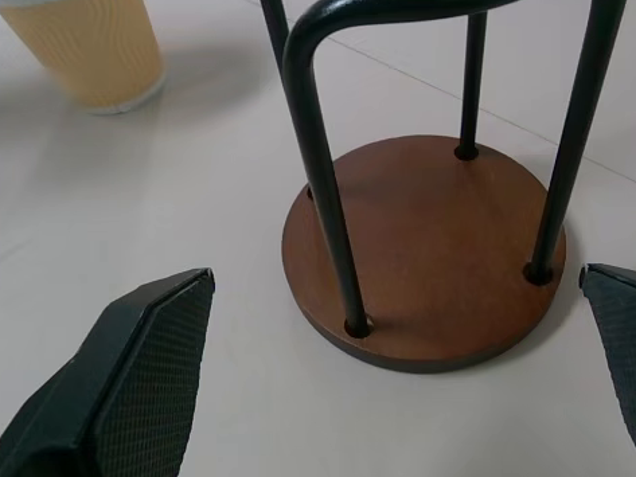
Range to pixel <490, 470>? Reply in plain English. From where the picture was taken, pixel <490, 470> is about 14.9 cm away.
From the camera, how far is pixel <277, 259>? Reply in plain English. From the lens, pixel <277, 259> is about 21.2 cm away.
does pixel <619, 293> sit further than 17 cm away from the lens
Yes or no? no
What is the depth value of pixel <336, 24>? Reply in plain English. Seen from the camera, pixel <336, 24> lies at a depth of 9.1 cm.
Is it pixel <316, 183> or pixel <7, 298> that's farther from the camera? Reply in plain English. Of pixel <316, 183> and pixel <7, 298>, the one farther from the camera is pixel <7, 298>.
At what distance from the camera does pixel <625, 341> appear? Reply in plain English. Pixel <625, 341> appears at a camera distance of 8.6 cm.
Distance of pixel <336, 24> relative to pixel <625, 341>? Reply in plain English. The actual distance between pixel <625, 341> and pixel <336, 24> is close to 7.3 cm.
